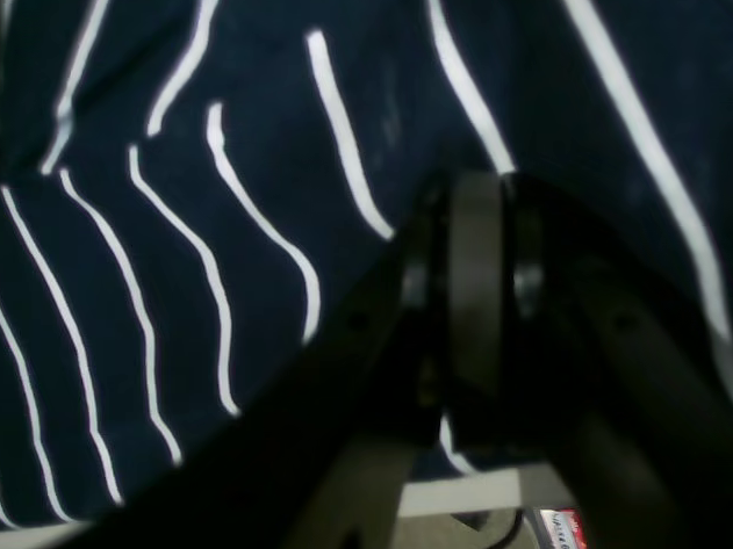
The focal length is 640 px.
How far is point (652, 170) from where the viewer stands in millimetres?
101

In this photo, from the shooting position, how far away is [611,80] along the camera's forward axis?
0.106 metres

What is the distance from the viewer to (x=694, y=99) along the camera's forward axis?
10.1cm

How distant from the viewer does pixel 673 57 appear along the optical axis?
0.101m

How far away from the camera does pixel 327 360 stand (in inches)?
2.98

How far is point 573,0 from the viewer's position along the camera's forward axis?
0.107m

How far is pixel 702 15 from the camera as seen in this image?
9.7 cm

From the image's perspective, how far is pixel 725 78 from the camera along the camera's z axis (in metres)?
0.098
